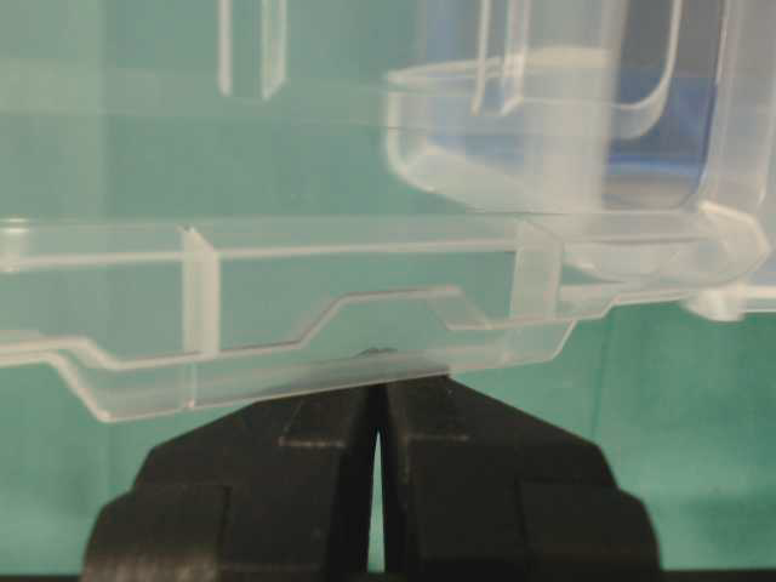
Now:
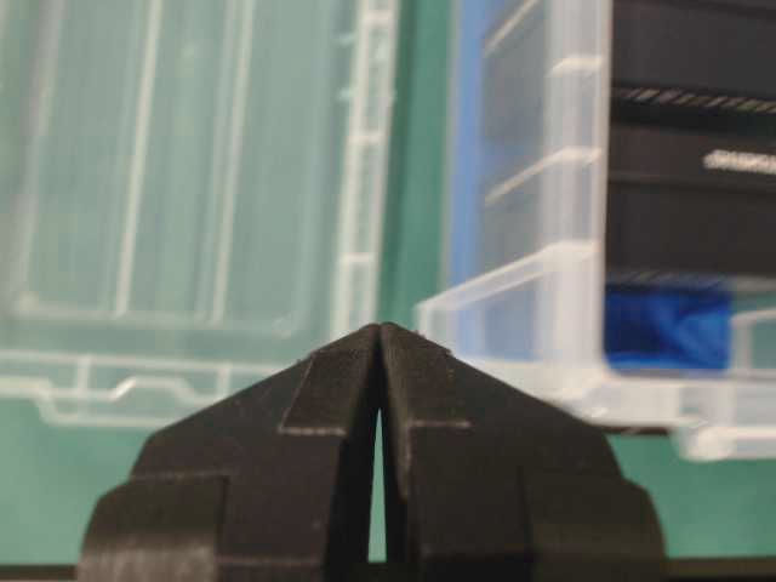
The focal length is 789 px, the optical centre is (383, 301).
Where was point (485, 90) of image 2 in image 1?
out of view
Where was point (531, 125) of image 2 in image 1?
out of view
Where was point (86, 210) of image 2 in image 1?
out of view
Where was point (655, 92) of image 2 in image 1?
out of view
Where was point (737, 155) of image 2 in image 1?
out of view
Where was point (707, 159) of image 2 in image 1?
out of view
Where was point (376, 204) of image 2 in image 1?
out of view
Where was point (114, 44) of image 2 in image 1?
out of view
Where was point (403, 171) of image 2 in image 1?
out of view
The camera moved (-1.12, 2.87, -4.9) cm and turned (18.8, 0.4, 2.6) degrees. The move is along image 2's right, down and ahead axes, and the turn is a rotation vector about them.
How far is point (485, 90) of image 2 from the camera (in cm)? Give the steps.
Same point in image 1: out of view, so can't triangulate
Depth ≈ 36.6 cm
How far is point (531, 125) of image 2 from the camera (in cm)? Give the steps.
Same point in image 1: out of view, so can't triangulate
Depth ≈ 28.0 cm
